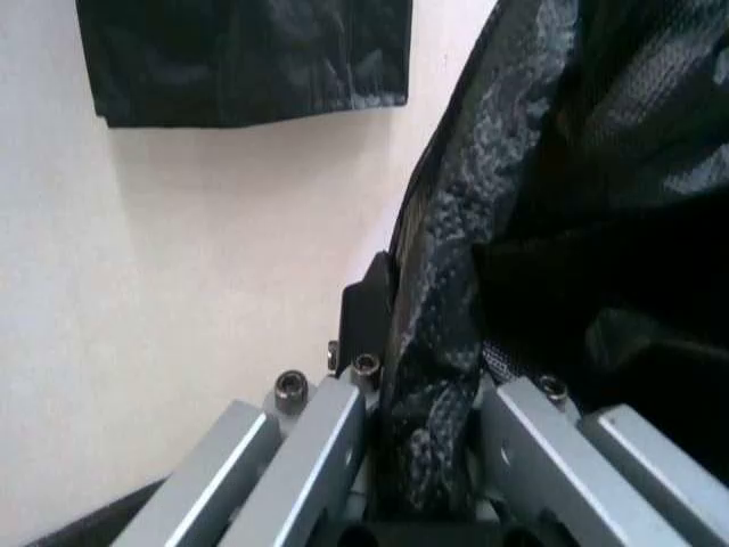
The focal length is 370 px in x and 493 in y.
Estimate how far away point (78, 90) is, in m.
0.291
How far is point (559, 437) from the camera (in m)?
0.070
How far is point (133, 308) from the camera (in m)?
0.380
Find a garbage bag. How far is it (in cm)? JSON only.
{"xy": [201, 63], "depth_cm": 27.8}
